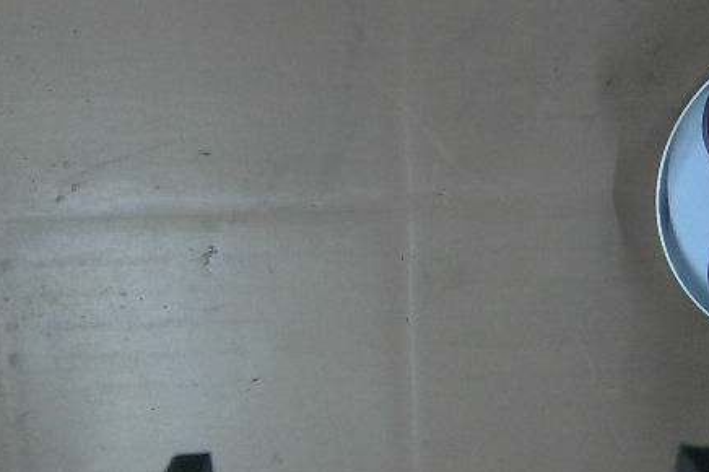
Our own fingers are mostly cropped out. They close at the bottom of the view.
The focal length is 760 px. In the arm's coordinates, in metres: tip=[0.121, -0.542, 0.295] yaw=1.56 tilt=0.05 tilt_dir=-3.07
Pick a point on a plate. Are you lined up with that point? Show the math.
Plate: at (696, 199)
Going straight down, the gripper lands at: (410, 265)
Offset right in the image ≈ 0.167 m
Offset up in the image ≈ 0.037 m
Image right, in the arm's axes = (cos(yaw), sin(yaw)) = (cos(1.56), sin(1.56)) = (0.011, 1.000)
Image up, in the arm's axes = (-sin(yaw), cos(yaw)) = (-1.000, 0.011)
Move = offset right × image right + offset up × image up = 0.167 × (0.011, 1.000) + 0.037 × (-1.000, 0.011) = (-0.035, 0.167) m
Target = tip + move = (0.121, -0.542) + (-0.035, 0.167) = (0.086, -0.375) m
Length of the move = √((-0.035)² + 0.167²) = 0.171 m
Lined up (within 0.02 m)? 0.171 ≥ 0.02, so no
